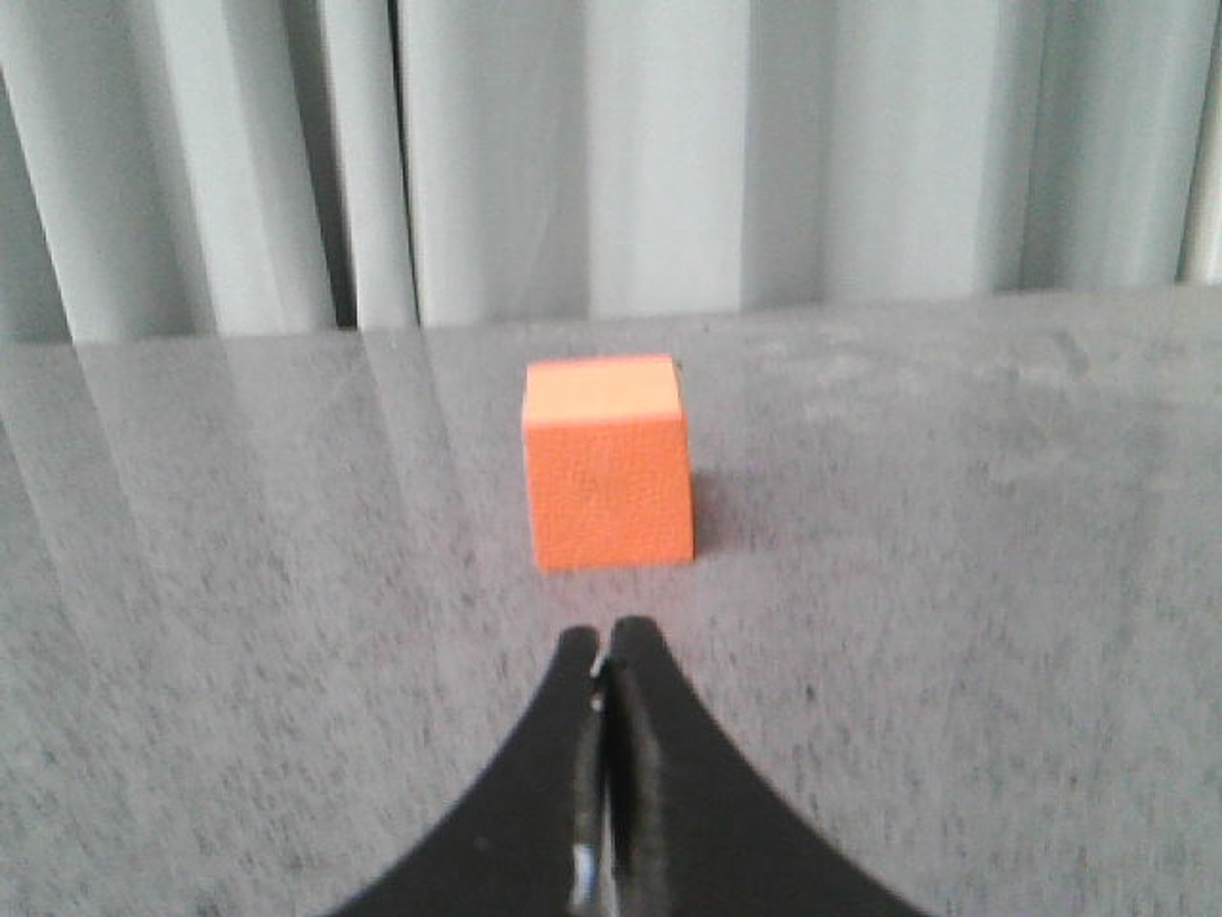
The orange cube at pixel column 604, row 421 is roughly 2.3 in across.
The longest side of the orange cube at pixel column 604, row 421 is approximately 3.3 in.
